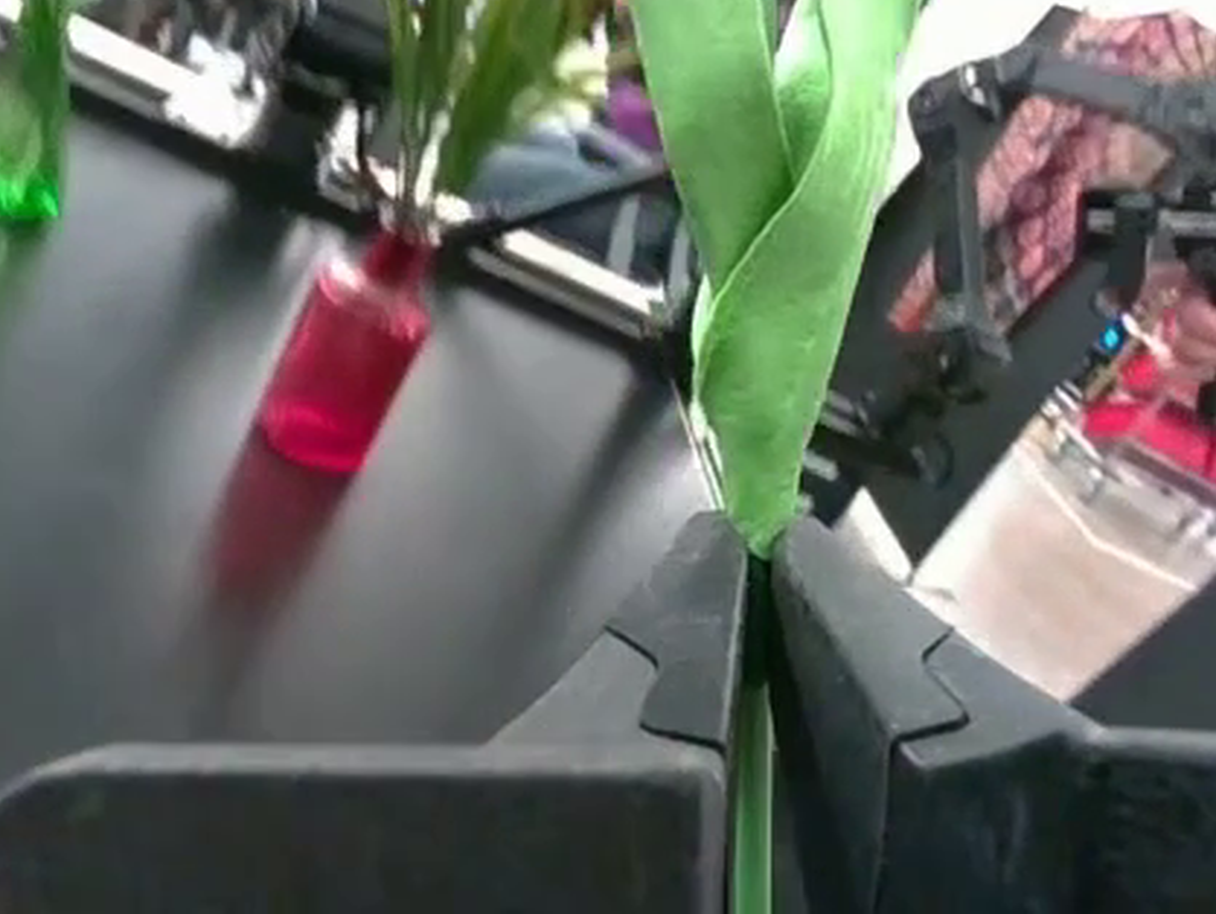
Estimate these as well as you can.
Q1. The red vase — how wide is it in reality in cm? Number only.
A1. 5.5

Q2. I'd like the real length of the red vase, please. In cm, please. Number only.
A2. 12.3

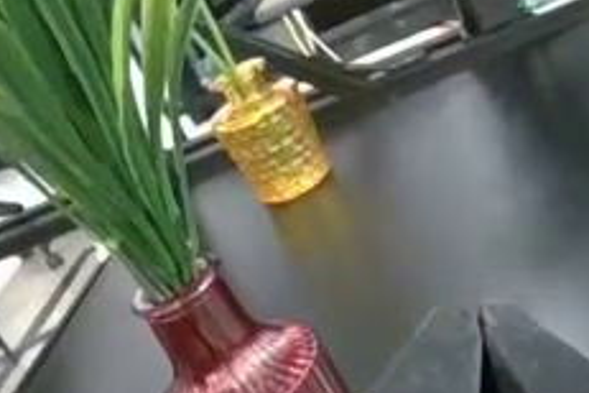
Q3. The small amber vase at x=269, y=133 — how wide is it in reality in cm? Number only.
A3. 6.9

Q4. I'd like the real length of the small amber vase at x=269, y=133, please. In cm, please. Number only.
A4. 10.4

